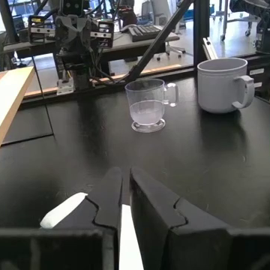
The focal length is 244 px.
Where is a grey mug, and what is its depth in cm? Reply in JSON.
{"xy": [223, 84], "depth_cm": 43.4}
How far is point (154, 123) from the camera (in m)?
0.466
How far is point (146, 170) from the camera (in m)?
0.361
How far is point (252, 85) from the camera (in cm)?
40.5
